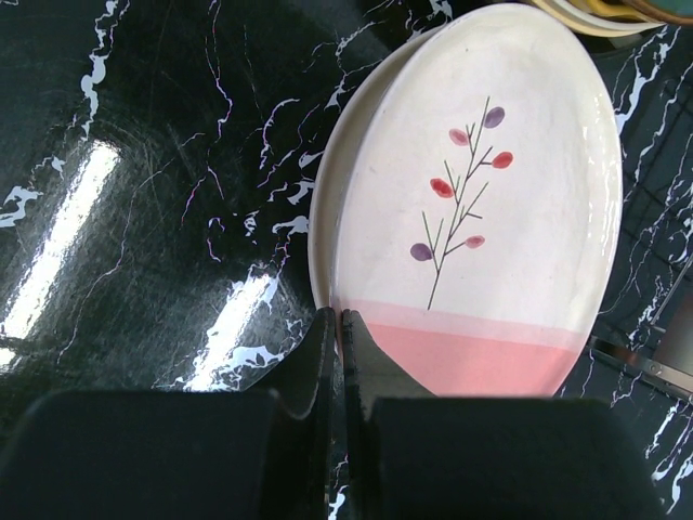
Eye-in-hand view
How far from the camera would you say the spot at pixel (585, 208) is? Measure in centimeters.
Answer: 23.6 cm
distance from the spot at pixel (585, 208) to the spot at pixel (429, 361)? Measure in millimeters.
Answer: 128 mm
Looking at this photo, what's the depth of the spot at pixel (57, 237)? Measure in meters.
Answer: 0.191 m
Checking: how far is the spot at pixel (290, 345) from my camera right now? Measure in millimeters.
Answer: 243 mm
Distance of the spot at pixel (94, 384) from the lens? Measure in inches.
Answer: 8.3 in
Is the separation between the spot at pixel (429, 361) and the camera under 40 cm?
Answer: yes
